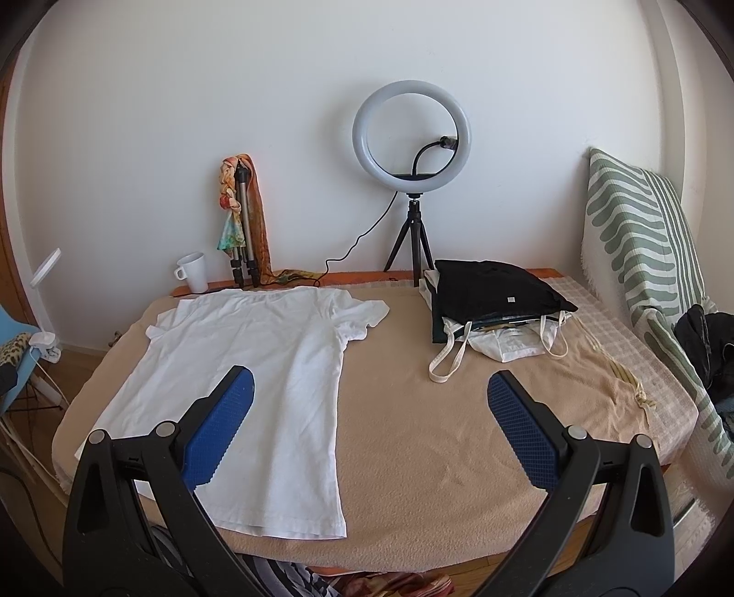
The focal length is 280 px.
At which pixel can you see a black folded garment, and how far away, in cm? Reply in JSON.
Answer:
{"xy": [496, 290], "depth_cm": 47.4}

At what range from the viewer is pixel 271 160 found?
597 mm

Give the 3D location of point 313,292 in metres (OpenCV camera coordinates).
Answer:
(-0.122, 0.010, 0.613)

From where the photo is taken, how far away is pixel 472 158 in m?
0.618

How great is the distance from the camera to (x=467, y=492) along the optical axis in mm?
228

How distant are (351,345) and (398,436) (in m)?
0.191

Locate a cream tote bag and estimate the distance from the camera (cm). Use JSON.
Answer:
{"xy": [505, 345], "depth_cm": 42.6}

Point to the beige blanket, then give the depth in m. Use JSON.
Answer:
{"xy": [436, 436], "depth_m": 0.300}

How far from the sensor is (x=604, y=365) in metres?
0.356

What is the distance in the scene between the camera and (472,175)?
2.094ft

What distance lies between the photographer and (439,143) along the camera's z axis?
55.8cm

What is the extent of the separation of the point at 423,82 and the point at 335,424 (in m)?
0.603

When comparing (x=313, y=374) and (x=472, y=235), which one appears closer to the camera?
(x=313, y=374)

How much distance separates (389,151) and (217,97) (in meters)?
0.461

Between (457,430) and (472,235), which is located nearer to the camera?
(457,430)

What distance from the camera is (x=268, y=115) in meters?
0.544

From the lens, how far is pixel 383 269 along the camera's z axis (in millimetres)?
747

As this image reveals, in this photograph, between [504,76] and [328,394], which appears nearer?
[328,394]

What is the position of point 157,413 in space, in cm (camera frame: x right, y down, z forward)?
(-31.6, 18.6, 30.1)

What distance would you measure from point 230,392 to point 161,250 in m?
0.839

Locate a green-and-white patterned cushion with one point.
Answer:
[642, 239]

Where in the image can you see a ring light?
(412, 133)
